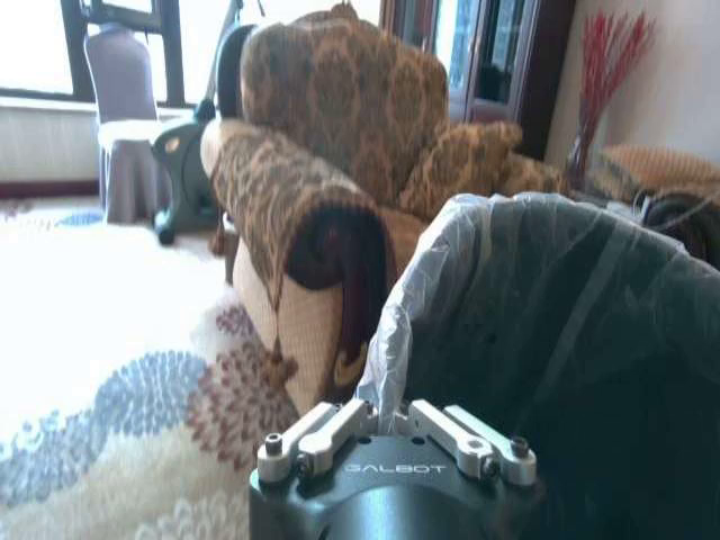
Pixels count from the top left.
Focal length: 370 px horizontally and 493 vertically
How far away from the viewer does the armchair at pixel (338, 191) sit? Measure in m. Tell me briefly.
I'd estimate 0.88 meters.

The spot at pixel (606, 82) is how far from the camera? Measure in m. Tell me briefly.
Depth: 2.25 meters.

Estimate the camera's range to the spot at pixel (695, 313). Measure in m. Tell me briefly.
I'd estimate 0.20 meters.

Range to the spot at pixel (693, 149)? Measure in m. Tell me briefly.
Looks like 2.04 meters.

